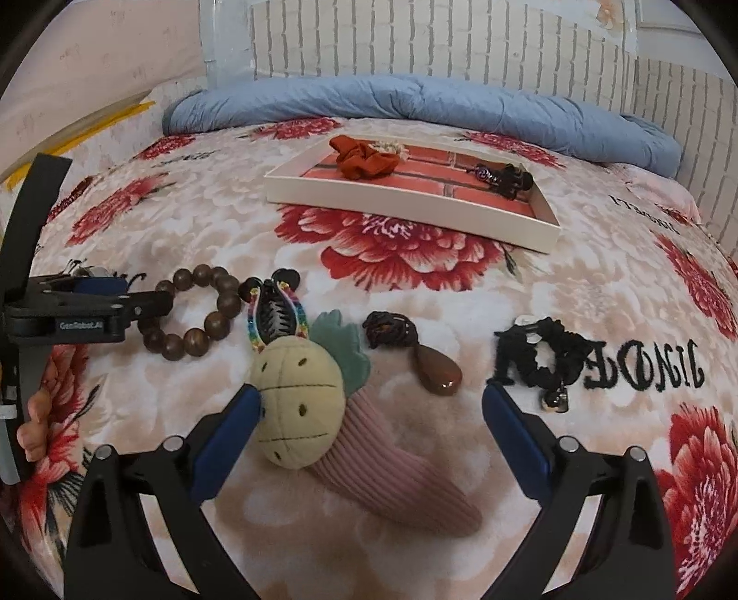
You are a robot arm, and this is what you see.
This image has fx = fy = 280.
Input: Depth to the spot at column 329, row 362, please.
1. 4.6 in
2. 2.2 in
3. 0.5 in
4. 1.0 in
Output: 1
Input: What's the depth of the spot at column 419, row 471 in this frame?
1. 4.2 in
2. 6.2 in
Output: 1
Input: Depth check: is the spot at column 217, row 485 in front of the spot at column 462, row 382 from the camera's point of view?
1. Yes
2. No
Output: 1
Input: Given the spot at column 244, row 128 and the spot at column 389, row 210, return the one farther from the camera.
1. the spot at column 389, row 210
2. the spot at column 244, row 128
Output: 2
Input: i need the depth for the spot at column 565, row 158
1. 12.5 in
2. 23.8 in
3. 85.9 in
4. 45.2 in
Output: 2
Input: How much distance lies between the spot at column 565, row 158 and the spot at column 389, row 210, point to point?
1. 61.6 in
2. 28.3 in
Output: 2
Input: Not the pixel distance, the real one: how far is the spot at column 217, row 485 from the spot at column 244, row 128?
1. 79.5 in
2. 55.4 in
3. 114.2 in
4. 38.6 in
Output: 4
